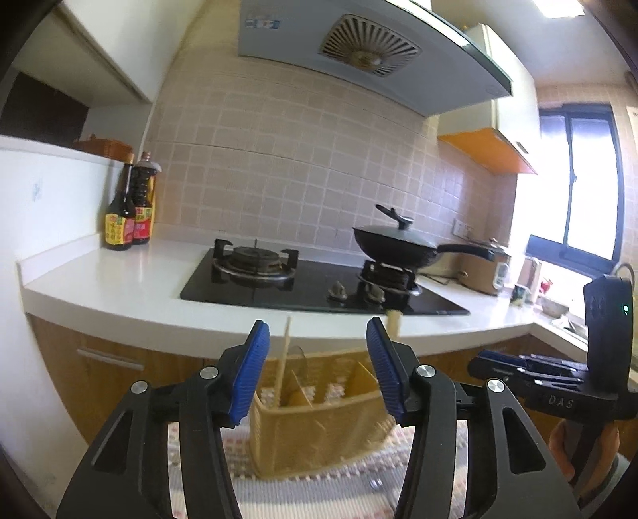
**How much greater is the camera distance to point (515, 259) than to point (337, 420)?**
800mm.

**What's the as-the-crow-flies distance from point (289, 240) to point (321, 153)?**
362mm.

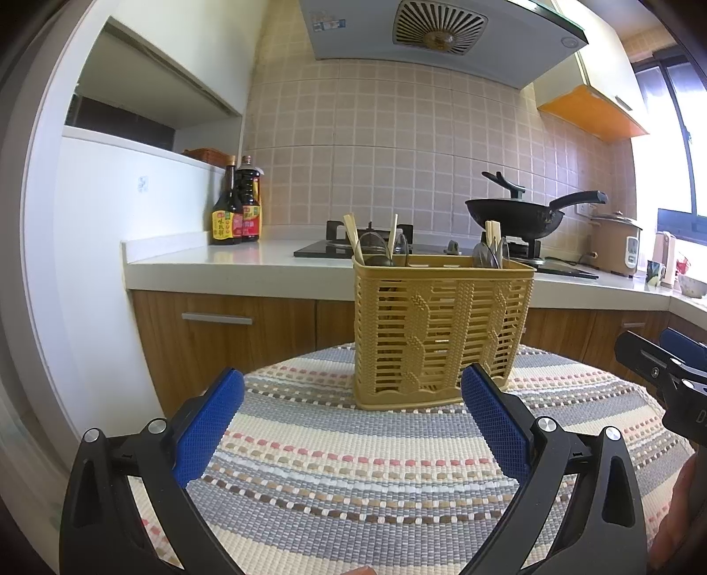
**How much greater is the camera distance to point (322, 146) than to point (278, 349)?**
452mm.

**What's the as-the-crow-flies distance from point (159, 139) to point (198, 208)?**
501mm.

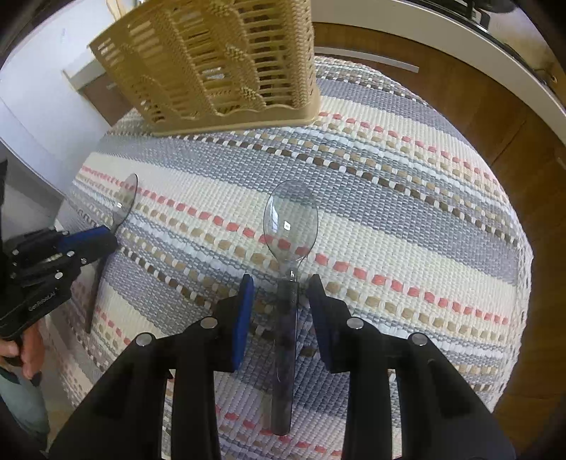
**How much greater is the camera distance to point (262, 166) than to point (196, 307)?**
30mm.

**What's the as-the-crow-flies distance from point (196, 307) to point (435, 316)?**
162mm.

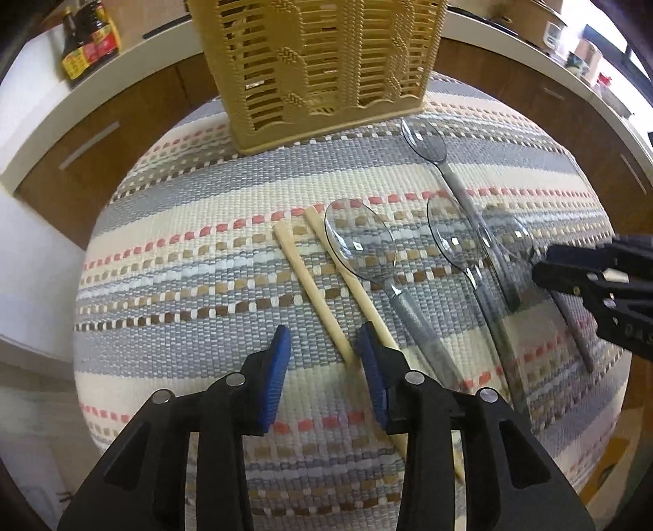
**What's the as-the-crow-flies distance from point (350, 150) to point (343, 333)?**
136mm.

